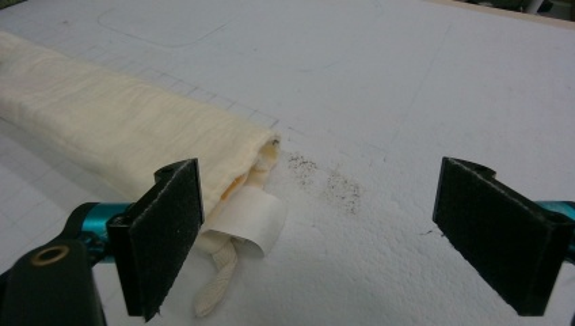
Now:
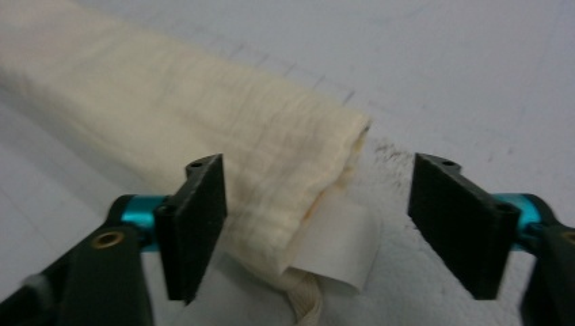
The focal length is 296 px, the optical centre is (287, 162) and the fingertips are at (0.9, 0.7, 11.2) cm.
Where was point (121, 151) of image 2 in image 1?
[90, 154]
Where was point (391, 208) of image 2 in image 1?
[296, 199]
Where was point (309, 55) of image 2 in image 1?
[248, 93]
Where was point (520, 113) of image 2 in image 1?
[394, 134]
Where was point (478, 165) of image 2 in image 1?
[361, 168]
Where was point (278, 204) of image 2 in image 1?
[207, 183]
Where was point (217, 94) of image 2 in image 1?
[168, 117]
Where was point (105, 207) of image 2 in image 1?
[70, 211]
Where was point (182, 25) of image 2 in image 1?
[149, 71]
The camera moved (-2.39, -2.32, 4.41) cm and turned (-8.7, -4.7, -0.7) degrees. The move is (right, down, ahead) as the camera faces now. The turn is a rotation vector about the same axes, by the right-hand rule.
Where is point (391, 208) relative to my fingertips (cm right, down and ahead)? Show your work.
Same point in image 1: (296, 199)
Lens distortion: small
With the camera's turn undone = (296, 199) rotated by (8.7, 4.7, 0.7) degrees = (320, 154)
Shift in x = 320 − 391 = -71 px
Pixels from centre = 320 − 287 = 33 px
Depth = (focal length × move right − pixels from centre × move ahead) ÷ shift = (296 × (-2.39) − 33 × 4.41) ÷ (-71) = (-707.44 − 145.53) ÷ (-71) = -852.97 ÷ (-71) = 12.0 cm
Right of the camera = (x − centre x) × depth ÷ focal length = (391 − 287) × 12.0 ÷ 296 = 4.2 cm
Down from the camera = (y − centre y) × depth ÷ focal length = (208 − 162) × 12.0 ÷ 296 = 1.9 cm
Offset = (right, down, depth) − fingertips = (4.2, 1.9, 12.0) − (0.9, 0.7, 11.2) = (3.3, 1.2, 0.8) cm
If I closed now, would that point be between the fingertips? maybe
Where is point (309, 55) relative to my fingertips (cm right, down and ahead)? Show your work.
Same point in image 1: (248, 93)
Lens distortion: small
With the camera's turn undone = (248, 93) rotated by (8.7, 4.7, 0.7) degrees = (272, 44)
Shift in x = 272 − 309 = -37 px
Pixels from centre = 272 − 287 = -15 px
Depth = (focal length × move right − pixels from centre × move ahead) ÷ shift = (296 × (-2.39) − (-15) × 4.41) ÷ (-37) = (-707.44 − (-66.15)) ÷ (-37) = -641.29 ÷ (-37) = 17.3 cm
Right of the camera = (x − centre x) × depth ÷ focal length = (309 − 287) × 17.3 ÷ 296 = 1.3 cm
Down from the camera = (y − centre y) × depth ÷ focal length = (55 − 162) × 17.3 ÷ 296 = -6.3 cm
Offset = (right, down, depth) − fingertips = (1.3, -6.3, 17.3) − (0.9, 0.7, 11.2) = (0.4, -7.0, 6.1) cm
If I closed now, would that point be between the fingertips? no
